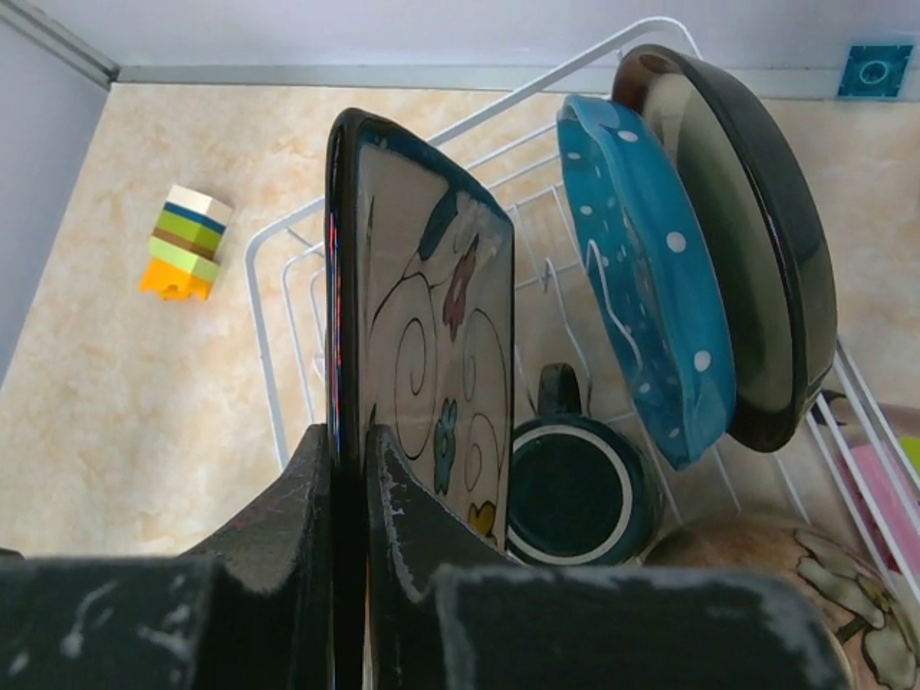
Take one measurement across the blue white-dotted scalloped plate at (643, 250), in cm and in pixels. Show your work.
Real size ≈ 16.2 cm
Opposite edges: (592, 98), (709, 447)
Size in pixels = √((709 − 592)² + (447 − 98)²) = 368 px
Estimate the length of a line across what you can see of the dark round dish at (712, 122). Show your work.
Real size ≈ 15.1 cm
Opposite edges: (679, 53), (805, 413)
Size in pixels = √((805 − 679)² + (413 − 53)²) = 381 px
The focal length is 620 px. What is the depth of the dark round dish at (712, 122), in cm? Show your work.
Depth = focal length × real size ÷ size in pixels = 620 × 15.1 ÷ 381 = 24.6 cm
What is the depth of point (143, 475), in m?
0.614
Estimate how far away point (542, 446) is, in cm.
32.5
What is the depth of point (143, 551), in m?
0.594
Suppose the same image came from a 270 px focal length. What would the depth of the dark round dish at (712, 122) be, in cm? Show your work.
Depth = focal length × real size ÷ size in pixels = 270 × 15.1 ÷ 381 = 10.7 cm
